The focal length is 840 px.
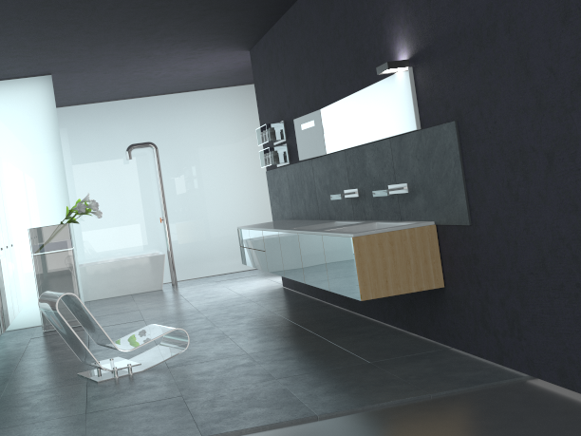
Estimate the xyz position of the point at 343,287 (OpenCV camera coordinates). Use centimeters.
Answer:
(46, 61, 745)

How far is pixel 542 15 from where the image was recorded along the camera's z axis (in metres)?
5.15

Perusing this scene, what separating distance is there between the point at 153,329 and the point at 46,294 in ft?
3.72

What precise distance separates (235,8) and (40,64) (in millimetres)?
3315

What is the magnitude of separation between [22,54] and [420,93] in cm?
608

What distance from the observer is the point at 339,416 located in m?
5.65

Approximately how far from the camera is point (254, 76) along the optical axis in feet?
43.4

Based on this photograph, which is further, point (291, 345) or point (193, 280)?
point (193, 280)

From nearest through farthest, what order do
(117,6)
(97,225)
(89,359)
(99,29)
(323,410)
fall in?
(323,410) → (89,359) → (117,6) → (99,29) → (97,225)

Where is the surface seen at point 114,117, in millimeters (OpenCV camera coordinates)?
(-3518, -2011, 16590)

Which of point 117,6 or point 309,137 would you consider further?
point 309,137

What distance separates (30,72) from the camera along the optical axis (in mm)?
12257

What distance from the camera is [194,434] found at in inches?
220

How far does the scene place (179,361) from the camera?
824 centimetres

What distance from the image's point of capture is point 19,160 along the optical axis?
492 inches

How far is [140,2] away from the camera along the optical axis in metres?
9.13

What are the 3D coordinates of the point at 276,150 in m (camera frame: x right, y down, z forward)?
(-0.20, -0.94, 11.78)

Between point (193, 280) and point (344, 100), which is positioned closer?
point (344, 100)

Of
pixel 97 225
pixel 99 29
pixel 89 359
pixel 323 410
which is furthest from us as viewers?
pixel 97 225

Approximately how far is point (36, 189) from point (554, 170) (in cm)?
912

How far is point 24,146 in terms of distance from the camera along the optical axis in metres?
12.5

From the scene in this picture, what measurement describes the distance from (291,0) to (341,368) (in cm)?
503

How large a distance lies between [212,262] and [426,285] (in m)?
10.3
